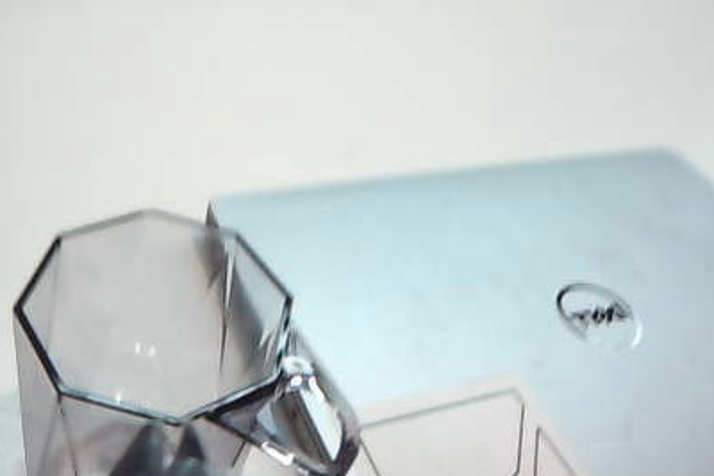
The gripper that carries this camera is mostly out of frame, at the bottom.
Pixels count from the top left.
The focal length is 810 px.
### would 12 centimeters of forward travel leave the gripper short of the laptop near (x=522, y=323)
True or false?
true

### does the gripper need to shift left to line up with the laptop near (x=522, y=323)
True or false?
false

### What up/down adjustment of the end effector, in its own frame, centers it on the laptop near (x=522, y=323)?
down by 18.1 centimeters

